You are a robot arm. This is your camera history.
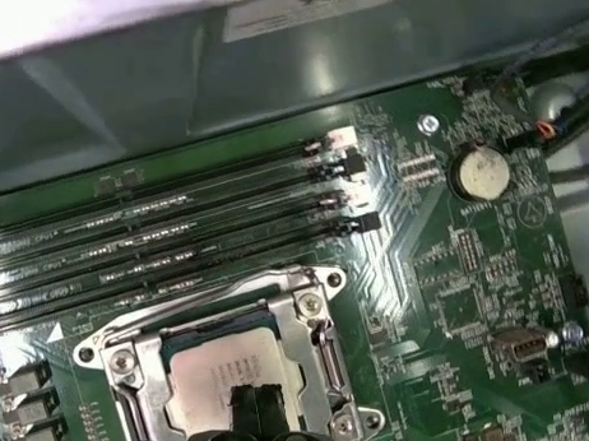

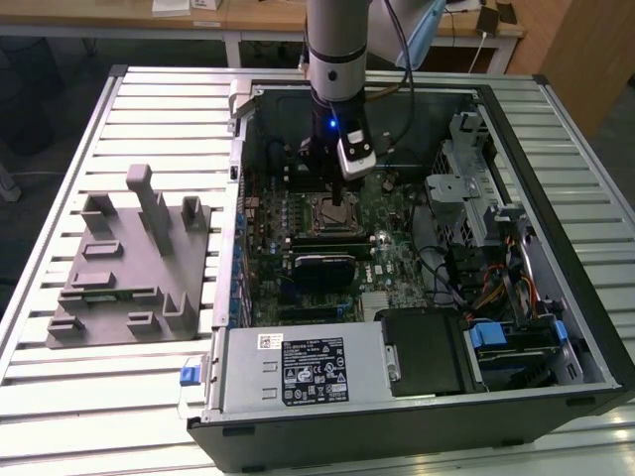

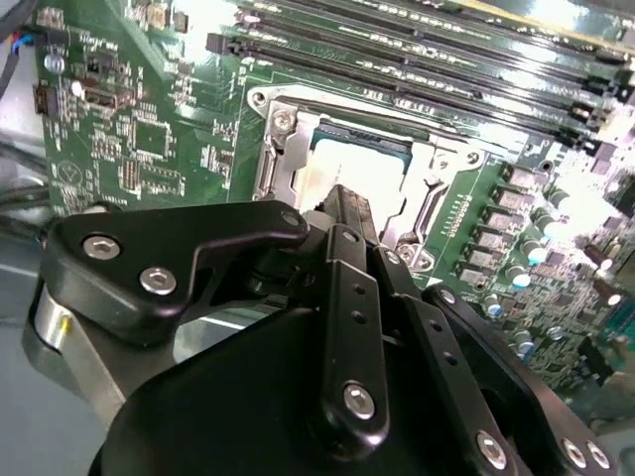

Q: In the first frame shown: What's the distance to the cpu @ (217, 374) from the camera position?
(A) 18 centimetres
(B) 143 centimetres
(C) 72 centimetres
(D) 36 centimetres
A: A
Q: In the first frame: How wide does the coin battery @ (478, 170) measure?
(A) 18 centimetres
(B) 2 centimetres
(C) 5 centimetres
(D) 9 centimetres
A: B
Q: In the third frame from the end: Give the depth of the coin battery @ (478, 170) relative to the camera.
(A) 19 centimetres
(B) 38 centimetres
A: A
